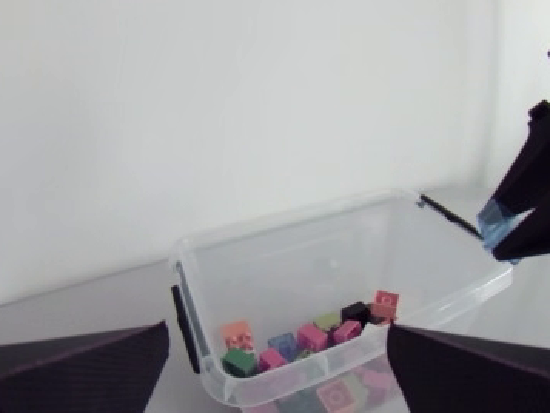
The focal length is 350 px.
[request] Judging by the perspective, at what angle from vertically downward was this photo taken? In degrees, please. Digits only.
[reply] 63
